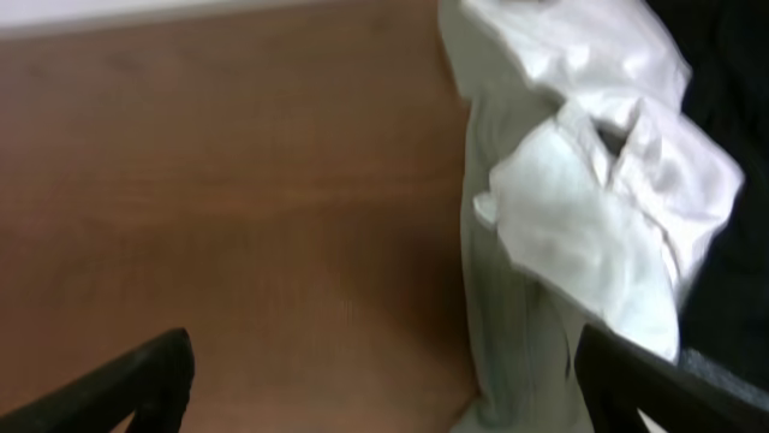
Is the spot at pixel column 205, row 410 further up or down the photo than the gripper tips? down
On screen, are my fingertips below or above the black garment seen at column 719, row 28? below
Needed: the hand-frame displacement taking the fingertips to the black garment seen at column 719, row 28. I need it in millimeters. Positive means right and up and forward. +297, +79, +310
